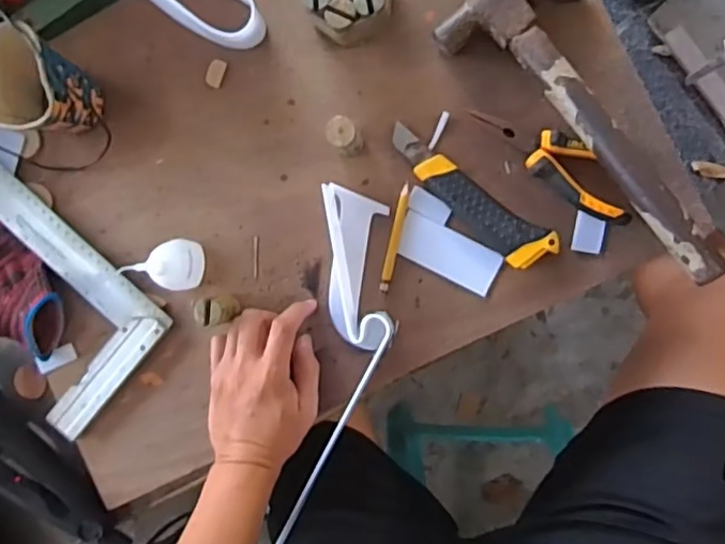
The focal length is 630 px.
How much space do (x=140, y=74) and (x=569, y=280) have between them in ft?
1.384

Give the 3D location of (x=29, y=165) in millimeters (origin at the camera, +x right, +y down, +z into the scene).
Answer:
(-312, -100, 584)

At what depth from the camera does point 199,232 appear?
0.570 meters

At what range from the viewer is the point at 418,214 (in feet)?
1.797

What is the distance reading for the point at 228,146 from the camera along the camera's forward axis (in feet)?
1.857

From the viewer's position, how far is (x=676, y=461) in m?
0.550

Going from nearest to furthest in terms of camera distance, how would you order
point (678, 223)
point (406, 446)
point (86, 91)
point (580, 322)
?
point (678, 223), point (86, 91), point (406, 446), point (580, 322)

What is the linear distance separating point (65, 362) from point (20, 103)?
23.6 cm

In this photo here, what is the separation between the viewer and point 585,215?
1.739 ft

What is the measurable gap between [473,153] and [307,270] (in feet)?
0.585

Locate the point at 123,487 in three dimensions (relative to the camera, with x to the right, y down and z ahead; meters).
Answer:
(-0.224, 0.202, 0.586)

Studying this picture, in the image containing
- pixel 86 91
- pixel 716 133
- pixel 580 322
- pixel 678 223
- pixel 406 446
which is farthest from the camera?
pixel 580 322

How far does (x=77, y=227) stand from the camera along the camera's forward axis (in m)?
0.577

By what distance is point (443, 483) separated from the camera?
1.285m

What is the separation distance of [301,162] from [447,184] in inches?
5.19

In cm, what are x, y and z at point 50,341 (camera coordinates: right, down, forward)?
(-28.8, 6.4, 57.6)

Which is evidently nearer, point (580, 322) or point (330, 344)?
point (330, 344)

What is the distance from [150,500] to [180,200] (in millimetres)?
287

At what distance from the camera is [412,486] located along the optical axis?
29.46 inches

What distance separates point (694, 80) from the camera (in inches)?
26.45

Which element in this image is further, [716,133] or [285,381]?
[716,133]

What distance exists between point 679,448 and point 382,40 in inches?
17.43

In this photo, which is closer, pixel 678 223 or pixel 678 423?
pixel 678 223
